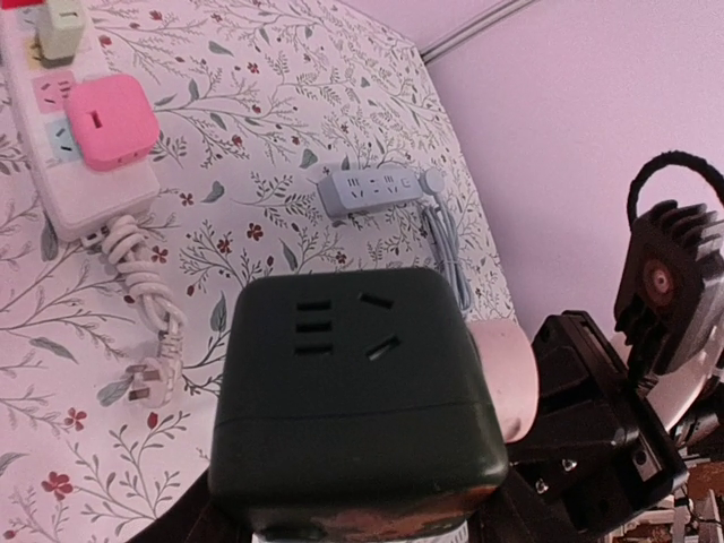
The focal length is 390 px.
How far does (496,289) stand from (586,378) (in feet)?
1.888

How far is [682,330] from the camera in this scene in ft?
0.282

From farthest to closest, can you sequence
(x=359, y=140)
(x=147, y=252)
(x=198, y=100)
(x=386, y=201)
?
1. (x=359, y=140)
2. (x=386, y=201)
3. (x=198, y=100)
4. (x=147, y=252)

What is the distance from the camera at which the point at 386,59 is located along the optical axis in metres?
0.635

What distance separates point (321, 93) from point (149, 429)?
1.385 ft

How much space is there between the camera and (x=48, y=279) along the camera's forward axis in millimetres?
195

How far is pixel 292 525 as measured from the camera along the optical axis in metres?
0.062

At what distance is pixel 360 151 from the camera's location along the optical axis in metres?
0.487

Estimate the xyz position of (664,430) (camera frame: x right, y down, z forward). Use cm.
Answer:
(12.2, 6.6, 11.1)

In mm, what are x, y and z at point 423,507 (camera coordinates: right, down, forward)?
(12, 44, 60)

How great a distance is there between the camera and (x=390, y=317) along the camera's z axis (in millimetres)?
83

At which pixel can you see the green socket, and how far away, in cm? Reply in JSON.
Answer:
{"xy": [352, 386], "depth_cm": 7.0}

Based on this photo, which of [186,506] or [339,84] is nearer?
[186,506]

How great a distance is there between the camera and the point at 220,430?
6.4cm

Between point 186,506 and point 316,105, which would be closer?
point 186,506

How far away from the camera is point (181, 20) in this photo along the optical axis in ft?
1.062

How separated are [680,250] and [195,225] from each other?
0.999 ft

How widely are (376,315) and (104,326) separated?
0.221 metres
